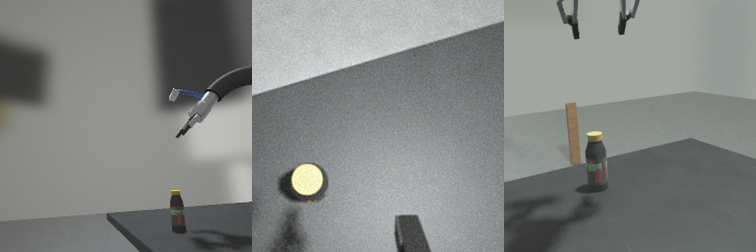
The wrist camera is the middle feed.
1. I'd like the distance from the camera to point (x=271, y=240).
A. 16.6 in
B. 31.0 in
A
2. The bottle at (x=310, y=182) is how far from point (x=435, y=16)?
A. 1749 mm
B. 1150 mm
B
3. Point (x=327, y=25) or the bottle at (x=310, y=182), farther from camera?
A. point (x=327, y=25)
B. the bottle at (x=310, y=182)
A
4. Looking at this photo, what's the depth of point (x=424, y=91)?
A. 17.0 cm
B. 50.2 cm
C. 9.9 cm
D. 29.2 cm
B
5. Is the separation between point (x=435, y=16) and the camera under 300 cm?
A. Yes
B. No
A
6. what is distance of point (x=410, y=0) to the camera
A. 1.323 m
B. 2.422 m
A
